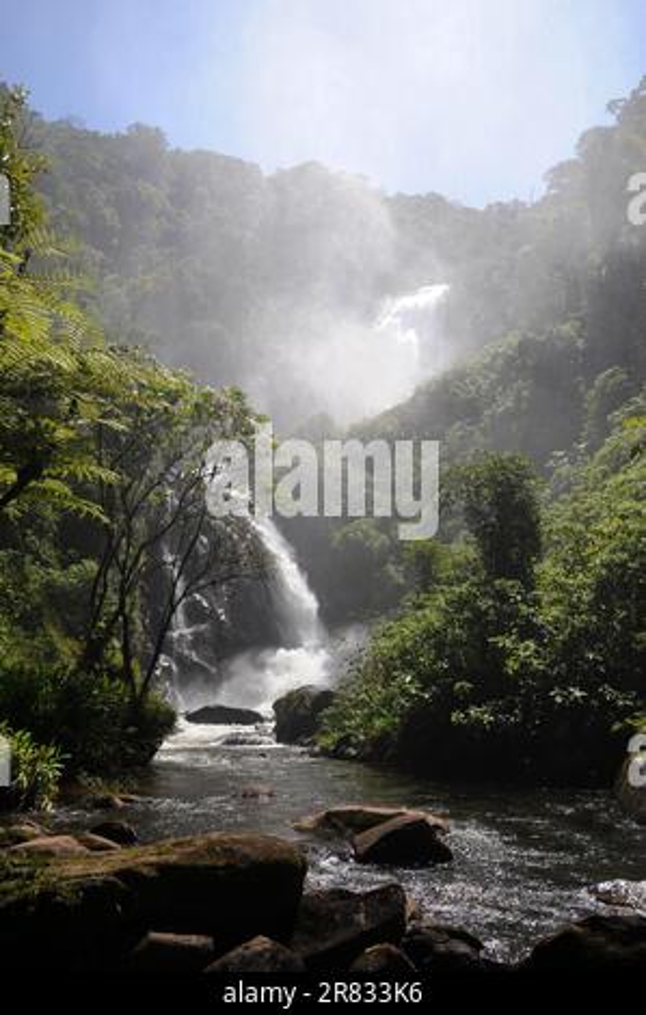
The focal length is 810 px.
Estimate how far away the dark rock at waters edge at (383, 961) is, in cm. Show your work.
Opposite edges: (351, 966), (415, 968)
Physical size ≈ 39.3 cm
Apparent size = √((415 - 351)² + (968 - 966)²) = 64 px
Distance = focal length · physical size / apparent size = 810 · 39.3 / 64 = 497.4 cm
